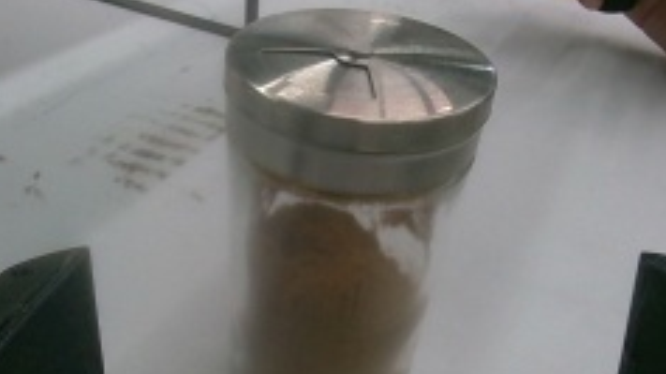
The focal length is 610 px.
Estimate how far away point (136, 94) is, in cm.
29.9
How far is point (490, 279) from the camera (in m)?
0.22
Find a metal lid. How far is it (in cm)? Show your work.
Position in the image: (349, 82)
Endpoints: (225, 86), (488, 115)
Apparent size = sqrt((488 - 225)^2 + (115 - 86)^2) = 265 px
Real size: about 4.5 cm
Depth = focal length * real size / apparent size = 610 * 4.5 / 265 = 10.4 cm
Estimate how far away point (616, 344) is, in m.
0.20
